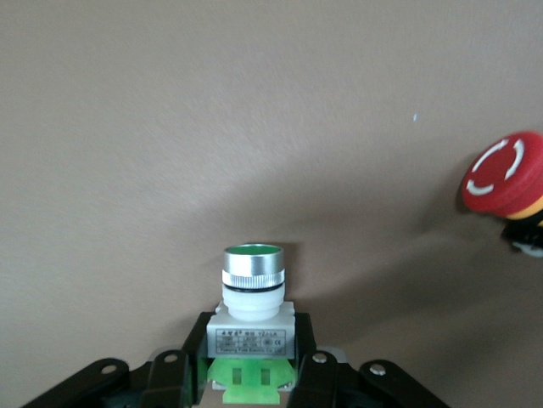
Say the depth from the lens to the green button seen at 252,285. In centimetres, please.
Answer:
I'd say 13.5cm.
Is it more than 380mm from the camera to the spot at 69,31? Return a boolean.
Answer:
False
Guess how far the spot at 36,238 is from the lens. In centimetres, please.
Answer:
17.5cm or so.
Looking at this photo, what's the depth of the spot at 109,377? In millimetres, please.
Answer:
About 104mm from the camera.
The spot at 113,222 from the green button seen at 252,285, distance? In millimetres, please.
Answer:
approx 88mm
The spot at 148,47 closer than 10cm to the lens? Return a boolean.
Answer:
False
